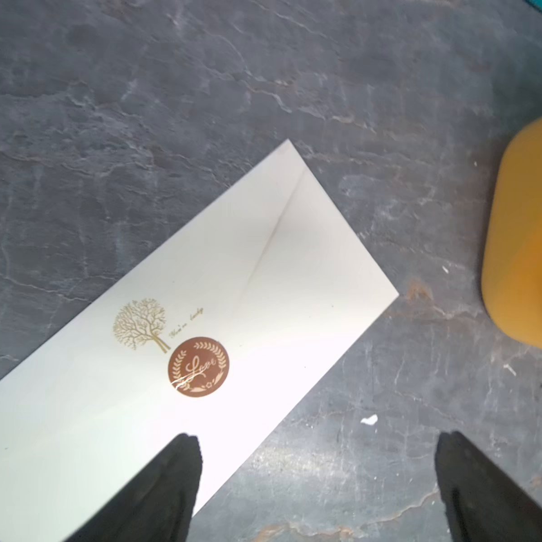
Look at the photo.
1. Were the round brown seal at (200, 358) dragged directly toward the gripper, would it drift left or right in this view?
right
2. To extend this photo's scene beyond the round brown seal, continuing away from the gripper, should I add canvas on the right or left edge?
left
